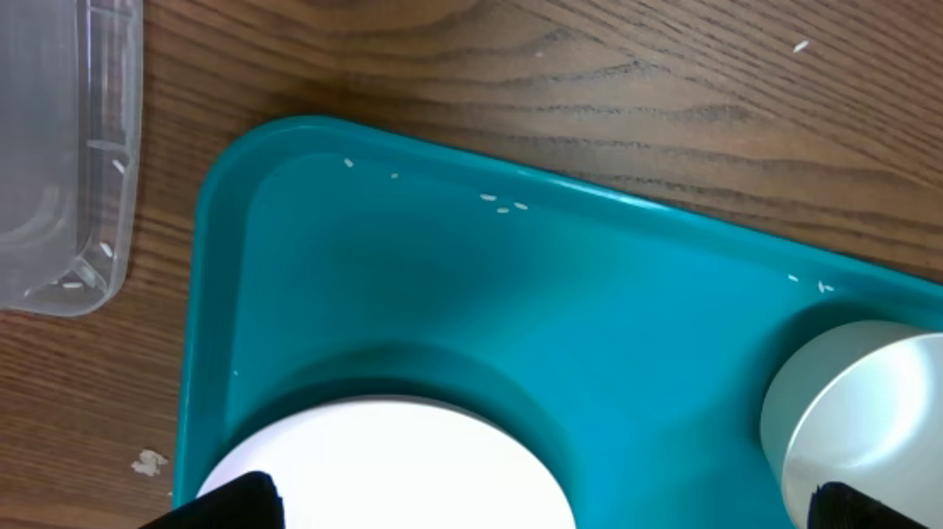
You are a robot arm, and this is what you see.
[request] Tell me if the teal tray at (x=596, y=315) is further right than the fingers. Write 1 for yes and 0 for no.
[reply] 1
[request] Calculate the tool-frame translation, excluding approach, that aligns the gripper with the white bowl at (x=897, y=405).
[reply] You'd move 18.6 centimeters right and 10.1 centimeters down.
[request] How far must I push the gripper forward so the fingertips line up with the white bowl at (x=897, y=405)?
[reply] It's 16.6 centimeters.
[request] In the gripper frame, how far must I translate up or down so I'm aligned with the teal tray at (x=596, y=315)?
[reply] Move the gripper 4.5 centimeters down.
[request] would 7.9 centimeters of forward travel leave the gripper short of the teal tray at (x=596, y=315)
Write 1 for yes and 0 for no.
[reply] 1
